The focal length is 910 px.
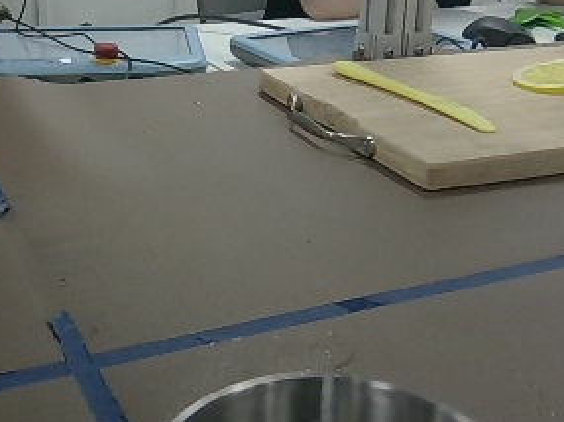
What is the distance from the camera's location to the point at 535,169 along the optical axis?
0.558 meters

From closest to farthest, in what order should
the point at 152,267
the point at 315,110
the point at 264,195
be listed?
1. the point at 152,267
2. the point at 264,195
3. the point at 315,110

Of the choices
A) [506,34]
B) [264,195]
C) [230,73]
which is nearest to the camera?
[264,195]

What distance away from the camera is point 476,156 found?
1.779 ft

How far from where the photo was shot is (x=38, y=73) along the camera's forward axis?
1.071 meters

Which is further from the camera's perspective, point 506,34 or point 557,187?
point 506,34

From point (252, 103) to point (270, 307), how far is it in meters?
0.317

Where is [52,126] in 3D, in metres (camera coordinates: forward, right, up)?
(0.623, -0.159, 0.058)

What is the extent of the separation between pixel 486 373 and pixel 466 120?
275mm

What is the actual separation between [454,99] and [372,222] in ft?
0.670

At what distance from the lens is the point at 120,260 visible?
1.435 feet

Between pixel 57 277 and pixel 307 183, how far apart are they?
7.01 inches

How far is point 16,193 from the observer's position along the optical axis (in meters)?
0.508

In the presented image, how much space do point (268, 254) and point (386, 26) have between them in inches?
16.20

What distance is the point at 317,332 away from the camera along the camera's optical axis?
38.2cm

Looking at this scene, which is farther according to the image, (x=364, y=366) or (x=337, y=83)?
(x=337, y=83)

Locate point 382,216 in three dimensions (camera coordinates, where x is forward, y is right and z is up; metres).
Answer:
(0.499, 0.054, -0.003)

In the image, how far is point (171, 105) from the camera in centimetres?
68.6

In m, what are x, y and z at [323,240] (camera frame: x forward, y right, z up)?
(0.466, 0.021, -0.015)

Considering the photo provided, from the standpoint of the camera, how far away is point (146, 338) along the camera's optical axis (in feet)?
1.220

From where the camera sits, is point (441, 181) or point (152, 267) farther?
point (441, 181)

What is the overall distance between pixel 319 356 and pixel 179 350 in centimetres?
5.5

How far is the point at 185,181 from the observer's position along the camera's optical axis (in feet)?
1.754
